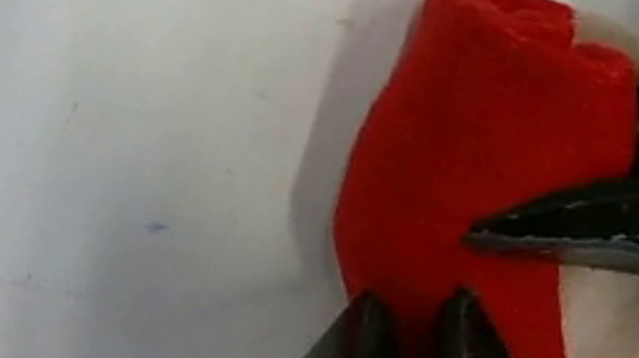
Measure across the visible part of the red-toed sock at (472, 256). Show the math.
Physical span ≈ 3.5 cm
Edge pixels: (337, 220), (558, 279)
Span in pixels = sqrt((558 - 337)^2 + (279 - 220)^2) = 229 px
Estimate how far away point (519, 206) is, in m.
0.136
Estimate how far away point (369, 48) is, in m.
0.148
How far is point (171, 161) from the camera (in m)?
0.145
